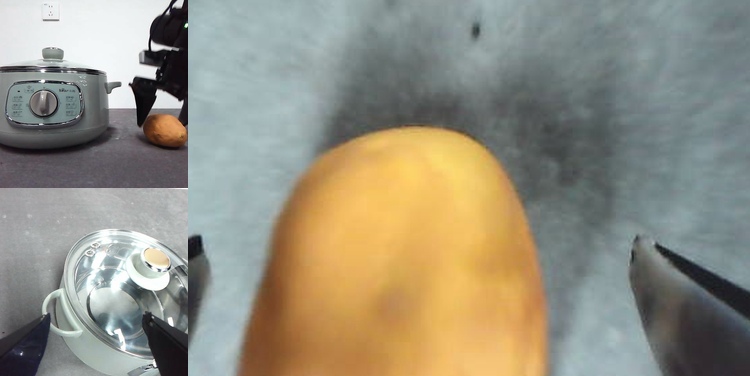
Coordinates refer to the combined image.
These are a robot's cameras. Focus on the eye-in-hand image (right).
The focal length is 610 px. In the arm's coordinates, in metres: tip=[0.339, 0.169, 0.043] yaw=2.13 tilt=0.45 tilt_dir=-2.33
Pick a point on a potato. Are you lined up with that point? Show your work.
Potato: at (398, 285)
Spot straight below the gripper: (420, 252)
Error right in the image ≈ 0.000 m
Error up in the image ≈ -0.001 m
Image right, in the arm's axes = (cos(yaw), sin(yaw)) = (cos(2.13), sin(2.13)) = (-0.531, 0.848)
Image up, in the arm's axes = (-sin(yaw), cos(yaw)) = (-0.848, -0.531)
Move = error right × image right + error up × image up = 0.000 × (-0.531, 0.848) + (-0.001) × (-0.848, -0.531) = (0.001, 0.001) m
Goal = tip + move = (0.339, 0.169) + (0.001, 0.001) = (0.340, 0.170) m
Distance to move = √(0.001² + 0.001²) = 0.001 m
Lined up (within 0.02 m)? 0.001 < 0.02, so yes
